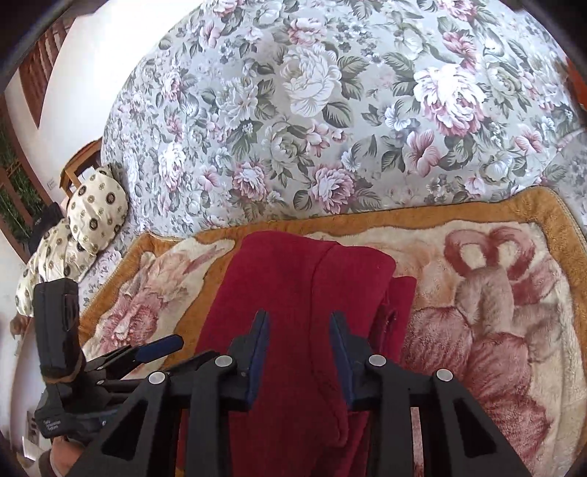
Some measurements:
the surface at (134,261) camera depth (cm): 55.2
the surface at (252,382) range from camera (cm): 7.5
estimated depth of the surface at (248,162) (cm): 38.2
